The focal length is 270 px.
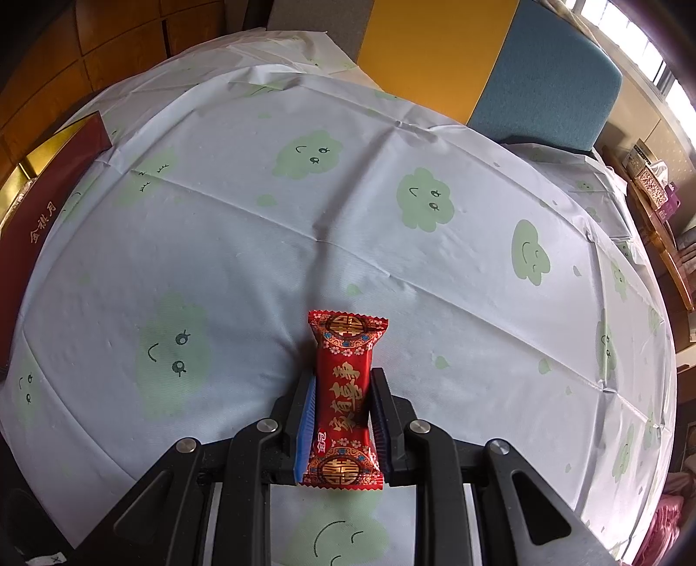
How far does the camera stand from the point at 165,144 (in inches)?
6.66

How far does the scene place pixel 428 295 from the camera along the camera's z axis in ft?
0.48

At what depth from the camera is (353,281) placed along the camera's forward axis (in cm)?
14.3

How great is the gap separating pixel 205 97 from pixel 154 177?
145 millimetres

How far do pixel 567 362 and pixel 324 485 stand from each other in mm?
183

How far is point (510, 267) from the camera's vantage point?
0.17 meters

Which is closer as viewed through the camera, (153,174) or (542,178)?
(153,174)

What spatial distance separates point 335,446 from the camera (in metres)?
0.10

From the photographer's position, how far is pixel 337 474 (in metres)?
0.10

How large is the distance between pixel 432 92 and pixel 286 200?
2.387 ft

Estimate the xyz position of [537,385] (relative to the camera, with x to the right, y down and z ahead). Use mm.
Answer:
(127, 53, 134)

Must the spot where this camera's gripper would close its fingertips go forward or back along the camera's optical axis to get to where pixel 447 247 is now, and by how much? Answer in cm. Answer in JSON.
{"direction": "forward", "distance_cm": 3.3}

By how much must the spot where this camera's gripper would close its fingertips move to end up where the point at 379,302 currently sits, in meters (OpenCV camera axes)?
(0.019, -0.037, 0.011)

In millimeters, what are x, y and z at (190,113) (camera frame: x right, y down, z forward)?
(-160, -201, 195)

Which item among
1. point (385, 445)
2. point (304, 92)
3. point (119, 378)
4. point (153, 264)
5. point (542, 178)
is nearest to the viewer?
point (385, 445)

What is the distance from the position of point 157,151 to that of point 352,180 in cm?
17.7

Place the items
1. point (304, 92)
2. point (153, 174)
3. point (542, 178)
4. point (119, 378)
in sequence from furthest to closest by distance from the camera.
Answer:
point (542, 178)
point (304, 92)
point (153, 174)
point (119, 378)

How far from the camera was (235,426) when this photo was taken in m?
0.11

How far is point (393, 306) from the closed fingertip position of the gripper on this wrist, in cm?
4.5

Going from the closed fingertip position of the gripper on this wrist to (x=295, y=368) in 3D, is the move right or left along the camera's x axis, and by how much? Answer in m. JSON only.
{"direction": "left", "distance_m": 0.023}

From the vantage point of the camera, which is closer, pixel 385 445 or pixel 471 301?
pixel 385 445

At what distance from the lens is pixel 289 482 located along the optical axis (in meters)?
0.07

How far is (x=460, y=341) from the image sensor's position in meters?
0.14

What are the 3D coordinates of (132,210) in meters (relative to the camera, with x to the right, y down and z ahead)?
(-0.151, -0.067, 0.140)

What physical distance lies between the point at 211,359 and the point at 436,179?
0.656 ft

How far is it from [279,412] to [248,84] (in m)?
0.33

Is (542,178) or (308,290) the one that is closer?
(308,290)
